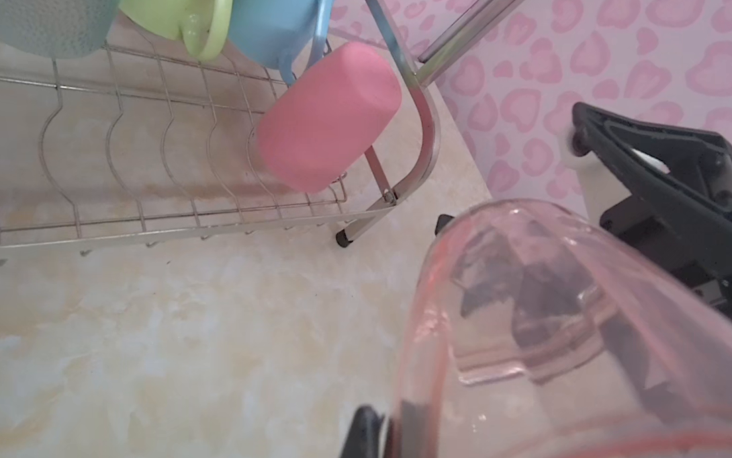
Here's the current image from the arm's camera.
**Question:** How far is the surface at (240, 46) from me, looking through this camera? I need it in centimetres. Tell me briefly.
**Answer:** The surface at (240, 46) appears at a camera distance of 38.3 centimetres.

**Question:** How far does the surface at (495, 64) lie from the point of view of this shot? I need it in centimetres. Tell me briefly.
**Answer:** The camera sees the surface at (495, 64) at a depth of 78.1 centimetres.

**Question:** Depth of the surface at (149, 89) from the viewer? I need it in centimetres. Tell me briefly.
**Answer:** The estimated depth of the surface at (149, 89) from the camera is 37.7 centimetres.

